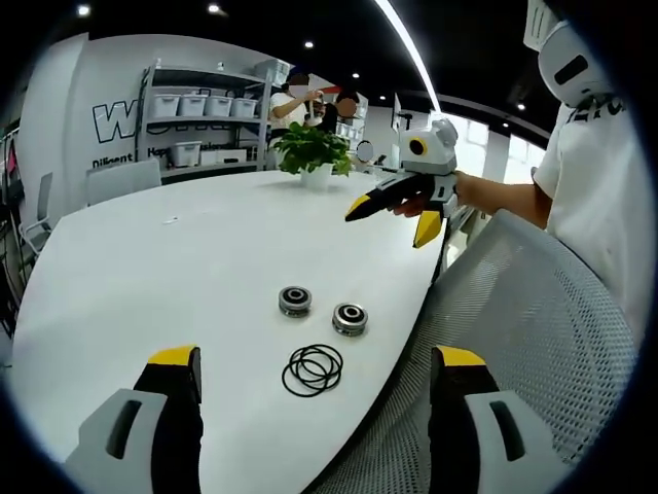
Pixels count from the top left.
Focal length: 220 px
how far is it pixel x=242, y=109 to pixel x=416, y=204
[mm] around 2420 mm
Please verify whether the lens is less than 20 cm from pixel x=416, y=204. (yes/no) no
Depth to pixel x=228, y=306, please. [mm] around 254 mm
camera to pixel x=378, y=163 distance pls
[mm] around 2080 mm
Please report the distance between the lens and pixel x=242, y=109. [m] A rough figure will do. around 1.90 m
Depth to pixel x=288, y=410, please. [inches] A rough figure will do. around 6 in
